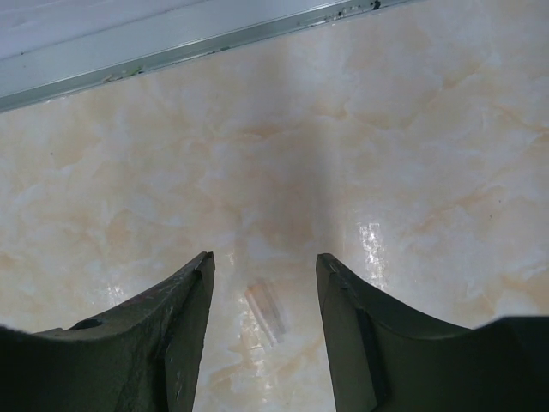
From this vantage point, how far off is the surface at <104, 294>? 19.3 centimeters
From this vantage point, how far off is the surface at <321, 202>? 17.6 centimeters
From this vantage point, how far off is the surface at <269, 104>? 17.3 centimeters
From this vantage point, how far off is the surface at <60, 249>? 19.2 centimeters
From this vantage point, how far off is the surface at <63, 122>? 18.3 centimeters
From this vantage point, how far off is the surface at <415, 170>? 17.0 centimeters
Depth of the surface at <87, 132> from the viewer? 18.3 centimeters
How far does the surface at <63, 122> sit from the surface at <321, 202>? 14.8 centimeters
